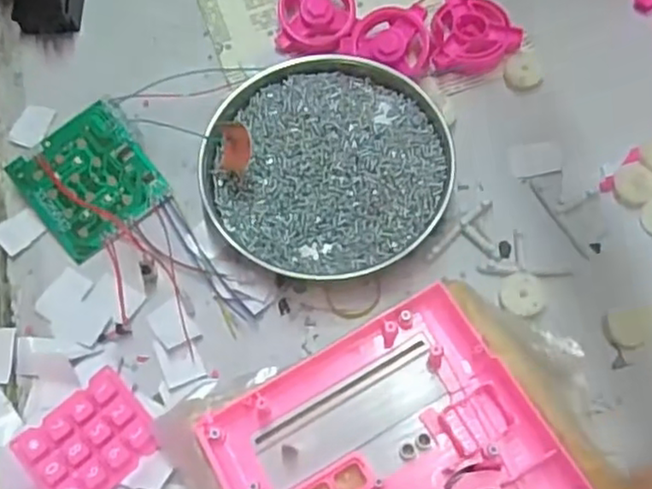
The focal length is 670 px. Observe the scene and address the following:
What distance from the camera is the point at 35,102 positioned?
42.1 cm

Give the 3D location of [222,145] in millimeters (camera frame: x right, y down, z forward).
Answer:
(-58, -56, 378)

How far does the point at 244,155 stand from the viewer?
1.193ft

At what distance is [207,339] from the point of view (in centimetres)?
35.6

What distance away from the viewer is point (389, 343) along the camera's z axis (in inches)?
12.55

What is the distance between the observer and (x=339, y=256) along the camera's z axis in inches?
14.25

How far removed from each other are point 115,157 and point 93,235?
0.047m

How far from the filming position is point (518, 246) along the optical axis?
367mm

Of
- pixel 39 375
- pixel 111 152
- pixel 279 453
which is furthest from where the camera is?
pixel 111 152

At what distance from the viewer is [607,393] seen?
0.334m

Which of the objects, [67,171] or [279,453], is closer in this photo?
[279,453]

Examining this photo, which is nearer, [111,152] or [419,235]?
[419,235]

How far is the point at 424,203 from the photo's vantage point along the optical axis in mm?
357

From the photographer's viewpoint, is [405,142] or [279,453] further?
[405,142]

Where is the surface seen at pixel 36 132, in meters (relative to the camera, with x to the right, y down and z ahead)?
(-0.178, -0.068, 0.411)

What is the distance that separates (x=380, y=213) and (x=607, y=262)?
0.124m

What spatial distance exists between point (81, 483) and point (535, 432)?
21.2 centimetres

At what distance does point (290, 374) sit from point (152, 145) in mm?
167

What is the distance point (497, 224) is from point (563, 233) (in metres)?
0.035

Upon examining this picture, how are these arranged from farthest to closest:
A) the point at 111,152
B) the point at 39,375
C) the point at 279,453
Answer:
the point at 111,152 > the point at 39,375 > the point at 279,453

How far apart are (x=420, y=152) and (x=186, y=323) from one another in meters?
0.158

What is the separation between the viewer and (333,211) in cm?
37.2

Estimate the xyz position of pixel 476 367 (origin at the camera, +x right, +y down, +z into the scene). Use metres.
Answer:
(0.069, 0.057, 0.310)
